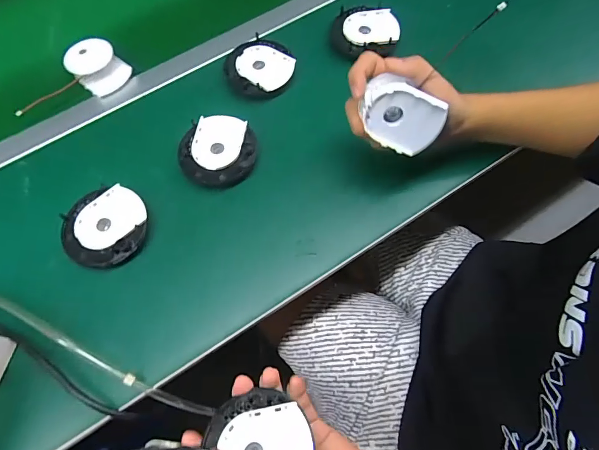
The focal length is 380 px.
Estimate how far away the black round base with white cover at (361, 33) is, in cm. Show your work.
Endpoints: (330, 33), (400, 33)
Actual size: about 10.1 cm
Apparent size = 400 - 330 = 70 px
Depth = focal length * actual size / apparent size = 380 * 10.1 / 70 = 54.8 cm
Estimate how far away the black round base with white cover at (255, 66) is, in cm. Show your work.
Endpoints: (224, 66), (296, 66)
Actual size: about 9.9 cm
Apparent size = 296 - 224 = 72 px
Depth = focal length * actual size / apparent size = 380 * 9.9 / 72 = 52.2 cm
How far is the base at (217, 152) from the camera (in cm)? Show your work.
Endpoints: (177, 151), (257, 150)
Actual size: about 9.9 cm
Apparent size = sqrt((257 - 177)^2 + (151 - 150)^2) = 80 px
Depth = focal length * actual size / apparent size = 380 * 9.9 / 80 = 47.0 cm
